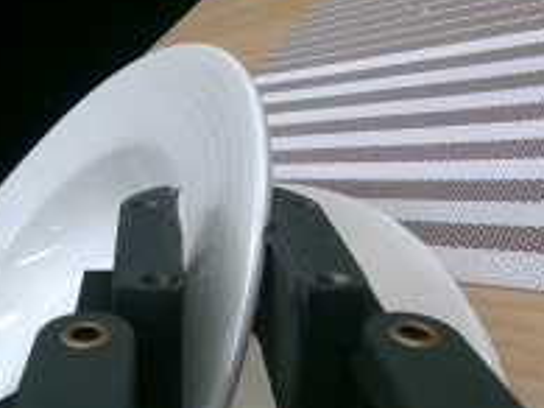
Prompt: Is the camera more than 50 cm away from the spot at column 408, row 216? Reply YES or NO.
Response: NO

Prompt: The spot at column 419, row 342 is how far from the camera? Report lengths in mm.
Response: I'd estimate 71 mm.

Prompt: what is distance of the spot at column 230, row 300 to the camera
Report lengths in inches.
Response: Depth: 3.2 in.

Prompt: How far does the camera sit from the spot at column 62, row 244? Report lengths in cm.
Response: 19.3 cm.

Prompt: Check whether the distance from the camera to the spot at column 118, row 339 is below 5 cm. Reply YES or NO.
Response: NO

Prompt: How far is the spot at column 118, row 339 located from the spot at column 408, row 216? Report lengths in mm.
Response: I'd say 190 mm.

